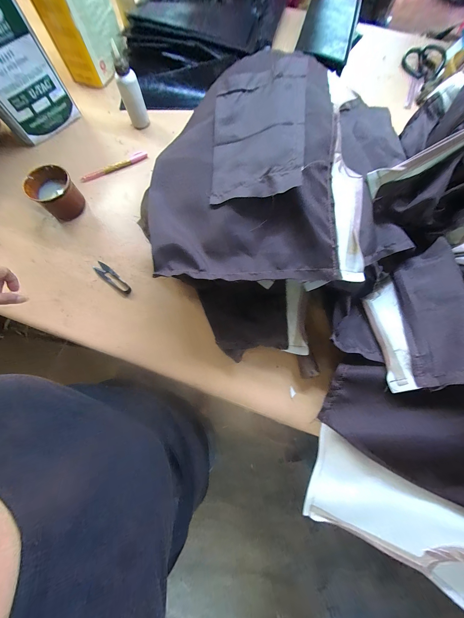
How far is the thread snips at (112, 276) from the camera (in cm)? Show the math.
Edge pixels: (94, 266), (129, 295)
Real size ≈ 9.1 cm
Size in pixels = √((129 − 94)² + (295 − 266)²) = 45 px
Focal length ≈ 210 px
Depth = focal length × real size / size in pixels = 210 × 9.1 / 45 = 42.5 cm
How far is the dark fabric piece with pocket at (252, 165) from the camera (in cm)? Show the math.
Edge pixels: (258, 52), (258, 281)
Real size ≈ 34.5 cm
Size in pixels = 281 − 52 = 229 px
Depth = focal length × real size / size in pixels = 210 × 34.5 / 229 = 31.6 cm
